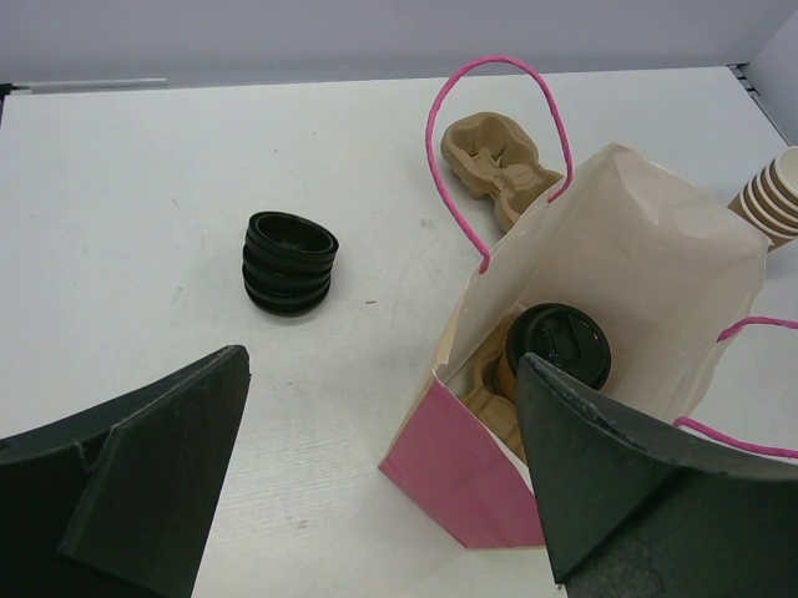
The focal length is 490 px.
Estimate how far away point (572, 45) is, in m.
0.76
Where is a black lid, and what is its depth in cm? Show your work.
Location: (552, 330)
Edges: (508, 335), (610, 352)
Size in the image = sqrt((610 - 508)**2 + (352 - 335)**2) = 103 px
Actual size ~ 8.5 cm
Distance = focal length * actual size / size in the image = 490 * 8.5 / 103 = 40.4 cm
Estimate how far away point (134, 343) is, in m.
0.48
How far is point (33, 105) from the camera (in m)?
0.60
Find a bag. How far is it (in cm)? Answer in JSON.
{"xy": [625, 243], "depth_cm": 35.4}
